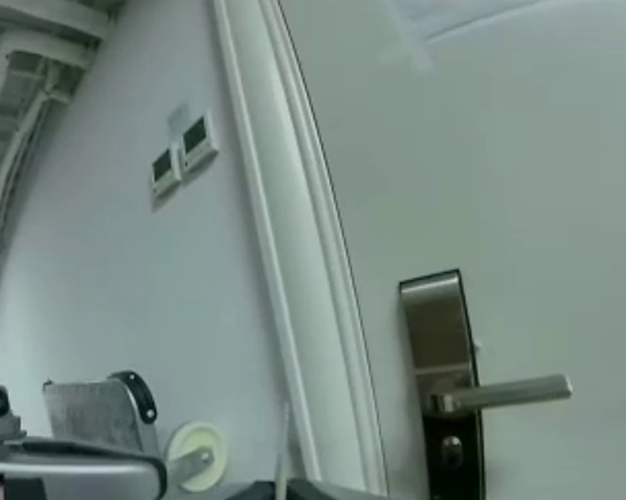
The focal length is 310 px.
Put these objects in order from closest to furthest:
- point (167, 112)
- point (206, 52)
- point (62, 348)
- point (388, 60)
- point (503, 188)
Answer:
point (503, 188)
point (388, 60)
point (206, 52)
point (167, 112)
point (62, 348)

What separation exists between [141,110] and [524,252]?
0.845 metres

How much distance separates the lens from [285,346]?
40.4 cm

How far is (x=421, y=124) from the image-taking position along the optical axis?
374 millimetres

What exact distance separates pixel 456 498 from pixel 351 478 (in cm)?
14.2

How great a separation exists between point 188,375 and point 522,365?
1.834 ft

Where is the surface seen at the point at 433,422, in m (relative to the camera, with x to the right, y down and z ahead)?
(0.145, 0.193, 0.314)

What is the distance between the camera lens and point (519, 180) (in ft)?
1.026

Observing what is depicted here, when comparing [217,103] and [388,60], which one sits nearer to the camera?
[388,60]

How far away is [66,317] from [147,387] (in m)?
0.939

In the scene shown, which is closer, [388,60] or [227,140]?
[388,60]

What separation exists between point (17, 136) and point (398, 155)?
1641mm

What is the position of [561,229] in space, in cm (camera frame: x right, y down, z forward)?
(25.4, -3.3, 28.6)

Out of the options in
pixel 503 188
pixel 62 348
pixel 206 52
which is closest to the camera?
pixel 503 188

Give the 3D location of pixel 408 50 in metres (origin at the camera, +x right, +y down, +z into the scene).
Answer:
(0.125, -0.262, 0.386)

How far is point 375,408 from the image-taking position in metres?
0.363

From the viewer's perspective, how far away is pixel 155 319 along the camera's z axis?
2.042 feet

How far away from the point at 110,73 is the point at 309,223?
95.2 centimetres

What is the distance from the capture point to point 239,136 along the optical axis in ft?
1.564

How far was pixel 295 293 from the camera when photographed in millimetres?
413

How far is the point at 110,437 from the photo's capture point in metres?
0.368

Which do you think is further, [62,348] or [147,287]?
[62,348]

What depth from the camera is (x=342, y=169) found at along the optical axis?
0.423 m
